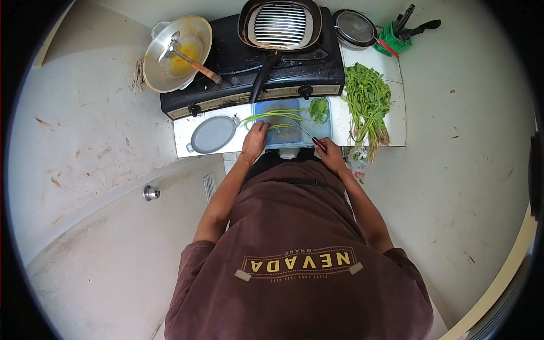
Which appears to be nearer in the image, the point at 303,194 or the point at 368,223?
the point at 303,194

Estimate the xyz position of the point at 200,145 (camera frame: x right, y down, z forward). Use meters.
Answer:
(-0.324, -0.135, 0.690)

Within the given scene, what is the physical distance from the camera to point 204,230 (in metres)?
0.355

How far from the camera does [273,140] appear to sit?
0.665 metres

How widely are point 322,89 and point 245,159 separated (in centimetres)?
36.6

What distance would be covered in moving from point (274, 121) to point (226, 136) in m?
0.205

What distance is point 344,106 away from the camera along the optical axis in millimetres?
634

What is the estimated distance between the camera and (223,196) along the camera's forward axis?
44.9 cm

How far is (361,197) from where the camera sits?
471 mm

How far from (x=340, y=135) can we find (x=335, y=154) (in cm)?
14.6

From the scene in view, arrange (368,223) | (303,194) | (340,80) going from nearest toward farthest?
(303,194) < (368,223) < (340,80)

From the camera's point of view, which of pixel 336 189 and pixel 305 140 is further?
pixel 305 140

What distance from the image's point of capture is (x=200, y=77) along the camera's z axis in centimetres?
50.5

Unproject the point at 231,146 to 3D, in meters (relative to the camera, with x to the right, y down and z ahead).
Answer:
(-0.235, -0.156, 0.895)

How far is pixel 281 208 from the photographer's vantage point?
0.344m

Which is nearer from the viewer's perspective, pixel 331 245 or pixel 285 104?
pixel 331 245

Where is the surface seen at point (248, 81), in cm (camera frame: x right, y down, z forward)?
(-9.0, -31.6, 51.2)

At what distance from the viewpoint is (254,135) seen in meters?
0.563

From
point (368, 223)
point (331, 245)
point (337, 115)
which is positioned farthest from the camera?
point (337, 115)

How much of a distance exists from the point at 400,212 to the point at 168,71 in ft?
4.142

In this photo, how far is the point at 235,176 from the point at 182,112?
383 mm

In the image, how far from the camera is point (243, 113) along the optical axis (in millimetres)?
665

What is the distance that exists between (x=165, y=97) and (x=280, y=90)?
457 millimetres
